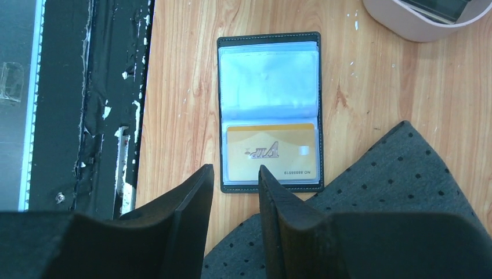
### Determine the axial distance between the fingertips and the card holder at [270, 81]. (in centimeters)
11.9 cm

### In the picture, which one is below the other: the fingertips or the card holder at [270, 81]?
The fingertips

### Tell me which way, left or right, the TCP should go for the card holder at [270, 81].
Right

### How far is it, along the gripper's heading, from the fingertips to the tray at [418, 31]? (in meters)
0.132 m

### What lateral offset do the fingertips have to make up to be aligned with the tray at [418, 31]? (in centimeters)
Right by 16.0 cm

